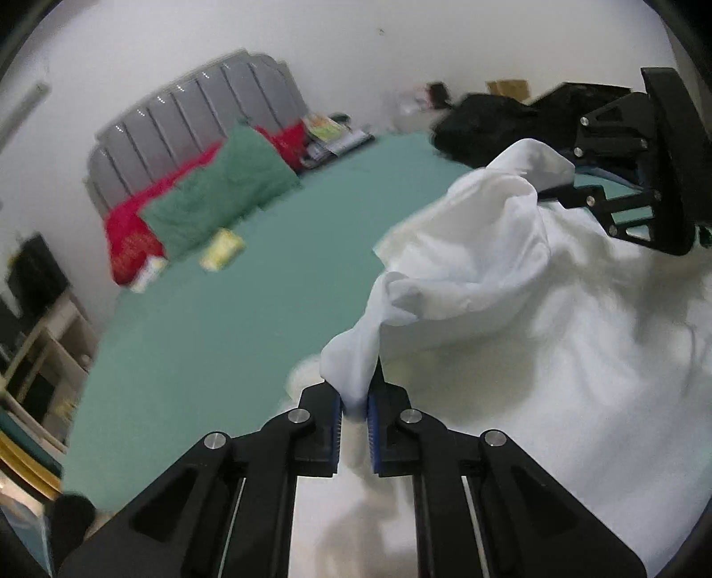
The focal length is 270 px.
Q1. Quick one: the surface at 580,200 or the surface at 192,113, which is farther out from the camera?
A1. the surface at 192,113

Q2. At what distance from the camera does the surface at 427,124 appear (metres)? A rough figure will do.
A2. approx. 1.71 m

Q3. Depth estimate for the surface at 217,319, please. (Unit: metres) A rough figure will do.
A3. approx. 0.39 m

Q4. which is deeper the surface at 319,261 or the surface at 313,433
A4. the surface at 319,261

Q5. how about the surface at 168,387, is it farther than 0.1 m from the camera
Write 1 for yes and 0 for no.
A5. 1

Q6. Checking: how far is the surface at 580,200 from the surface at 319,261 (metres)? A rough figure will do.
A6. approx. 0.34 m

